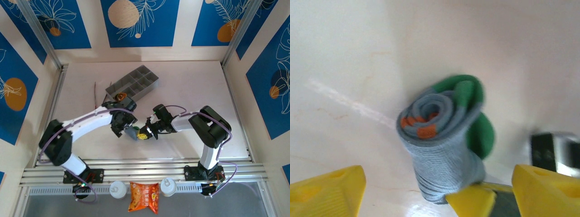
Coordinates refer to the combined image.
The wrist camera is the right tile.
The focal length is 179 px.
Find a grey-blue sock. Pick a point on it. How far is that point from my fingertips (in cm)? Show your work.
Where the fingertips would meet: pixel (438, 174), depth: about 9.4 cm
Grey-blue sock: pixel (441, 149), depth: about 10.9 cm
Ahead = object depth - fingertip depth = 10.9 - 9.4 = 1.5 cm
Right of the fingertips: about 0.2 cm
Down from the fingertips: about -1.0 cm
Total distance = sqrt(ahead^2 + right^2 + down^2) = sqrt(1.5^2 + 0.2^2 + (-1.0)^2) = 1.8 cm
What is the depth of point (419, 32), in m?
0.126
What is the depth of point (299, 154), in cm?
14.7
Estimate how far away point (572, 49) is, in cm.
15.8
